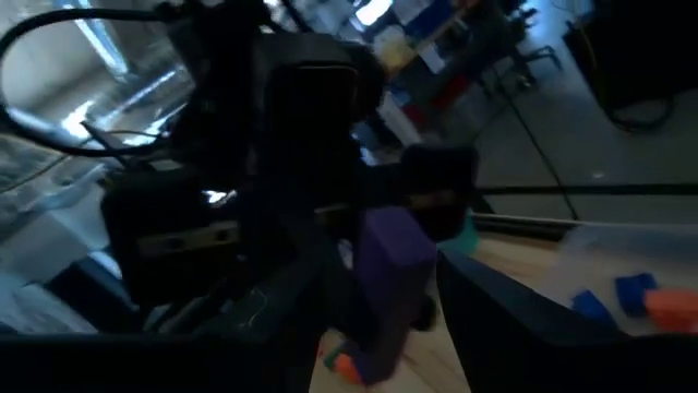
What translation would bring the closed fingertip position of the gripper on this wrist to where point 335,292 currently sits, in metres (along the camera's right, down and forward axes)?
(-0.017, 0.014, 0.014)

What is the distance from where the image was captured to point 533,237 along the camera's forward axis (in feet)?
1.645

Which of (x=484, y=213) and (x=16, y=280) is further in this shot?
(x=16, y=280)

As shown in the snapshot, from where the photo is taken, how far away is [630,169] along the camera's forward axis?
166.7 cm

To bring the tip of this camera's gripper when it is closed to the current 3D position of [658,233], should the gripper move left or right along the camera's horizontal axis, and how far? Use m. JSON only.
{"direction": "right", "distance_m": 0.270}

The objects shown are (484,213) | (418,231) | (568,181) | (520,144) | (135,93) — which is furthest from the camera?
(135,93)

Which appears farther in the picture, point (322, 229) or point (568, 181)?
point (568, 181)

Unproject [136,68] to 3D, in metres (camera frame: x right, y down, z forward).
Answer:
(-2.276, -1.362, 3.677)

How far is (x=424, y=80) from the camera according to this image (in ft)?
10.553

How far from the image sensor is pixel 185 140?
0.243 meters

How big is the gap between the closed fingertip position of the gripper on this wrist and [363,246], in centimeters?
1.1

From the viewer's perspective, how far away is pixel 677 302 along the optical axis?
0.940 feet

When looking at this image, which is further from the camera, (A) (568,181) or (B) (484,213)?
(A) (568,181)

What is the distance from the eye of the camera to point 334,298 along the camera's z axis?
12.2cm

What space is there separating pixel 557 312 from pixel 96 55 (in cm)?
444.0

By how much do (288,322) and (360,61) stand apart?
149mm

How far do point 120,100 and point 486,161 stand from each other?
368.7 cm

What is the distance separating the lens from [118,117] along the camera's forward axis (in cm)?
371.1

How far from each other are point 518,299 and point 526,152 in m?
2.689

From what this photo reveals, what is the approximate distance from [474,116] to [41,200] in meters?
4.784

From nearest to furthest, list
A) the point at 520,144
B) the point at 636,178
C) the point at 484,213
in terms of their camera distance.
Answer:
the point at 484,213 < the point at 636,178 < the point at 520,144

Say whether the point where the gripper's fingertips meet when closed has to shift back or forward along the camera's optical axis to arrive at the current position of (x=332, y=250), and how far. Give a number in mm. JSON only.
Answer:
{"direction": "forward", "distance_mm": 29}

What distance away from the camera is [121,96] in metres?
3.680

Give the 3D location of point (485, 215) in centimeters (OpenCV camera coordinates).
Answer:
(22.8, 3.0, 60.8)

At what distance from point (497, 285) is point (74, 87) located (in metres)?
4.395

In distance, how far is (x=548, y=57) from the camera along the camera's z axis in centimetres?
322.7

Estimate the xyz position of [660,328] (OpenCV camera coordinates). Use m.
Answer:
(0.265, 0.112, 0.303)
